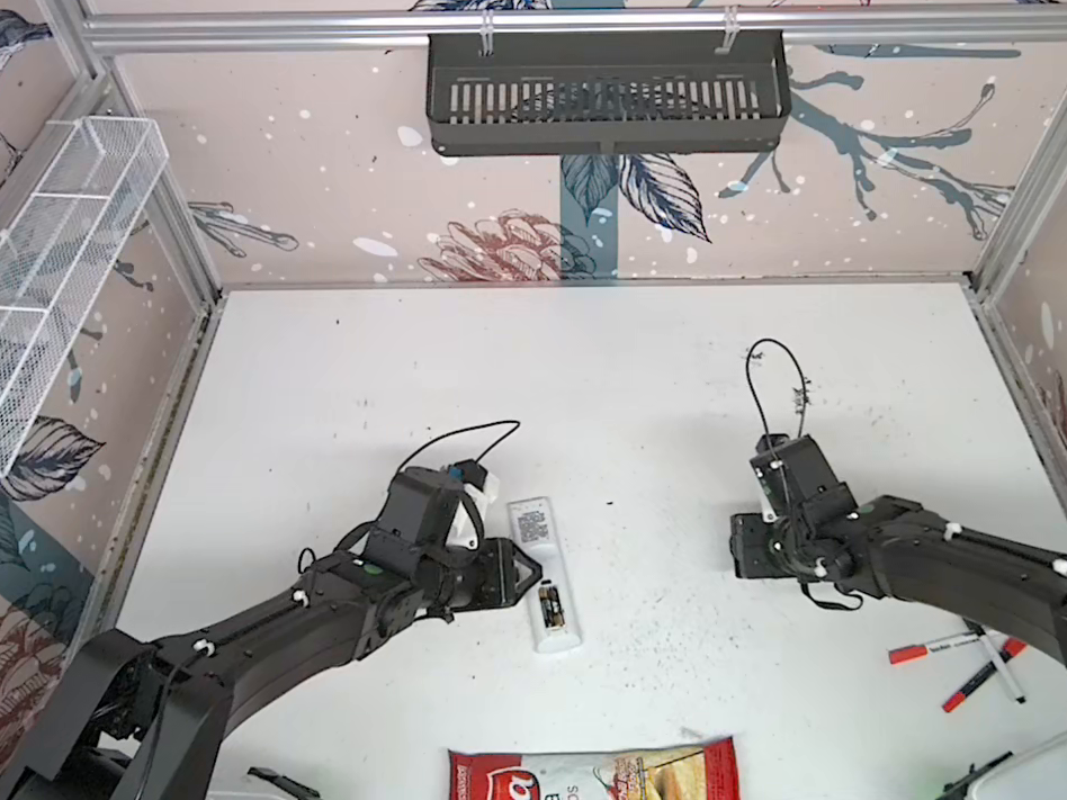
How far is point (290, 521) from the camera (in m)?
1.017
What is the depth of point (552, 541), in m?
0.960
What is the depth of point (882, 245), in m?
1.230
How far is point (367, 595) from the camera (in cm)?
63.0
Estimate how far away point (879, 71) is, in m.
1.034
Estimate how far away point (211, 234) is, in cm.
123.6
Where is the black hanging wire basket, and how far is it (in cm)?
(619, 91), 109.3 cm
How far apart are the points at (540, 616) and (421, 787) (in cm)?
20.1
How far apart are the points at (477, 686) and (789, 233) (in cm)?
77.6
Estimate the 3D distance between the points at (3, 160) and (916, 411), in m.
1.130
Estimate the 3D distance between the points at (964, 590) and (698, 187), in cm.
74.0
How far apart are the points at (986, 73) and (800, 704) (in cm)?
80.0
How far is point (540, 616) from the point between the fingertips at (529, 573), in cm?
4.9
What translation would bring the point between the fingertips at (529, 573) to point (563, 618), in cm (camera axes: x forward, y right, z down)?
0.4, 3.7, 5.0
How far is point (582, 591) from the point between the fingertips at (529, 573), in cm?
7.9
